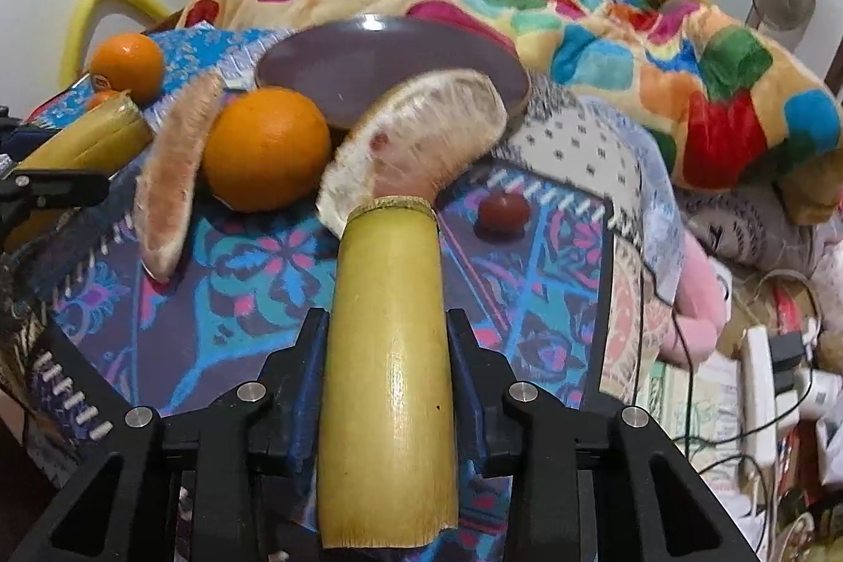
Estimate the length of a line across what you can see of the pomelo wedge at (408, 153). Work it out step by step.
True span ≈ 4.8 cm
Edge pixels: (368, 110), (441, 188)
Span in pixels = sqrt((441 - 368)^2 + (188 - 110)^2) = 107 px
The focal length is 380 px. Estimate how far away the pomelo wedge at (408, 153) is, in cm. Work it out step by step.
Depth = focal length * true span / span in pixels = 380 * 4.8 / 107 = 17.0 cm
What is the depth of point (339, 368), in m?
0.10
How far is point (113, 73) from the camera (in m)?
0.21
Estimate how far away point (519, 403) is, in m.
0.07
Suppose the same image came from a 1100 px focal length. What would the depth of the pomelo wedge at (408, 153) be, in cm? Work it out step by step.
Depth = focal length * true span / span in pixels = 1100 * 4.8 / 107 = 49.3 cm
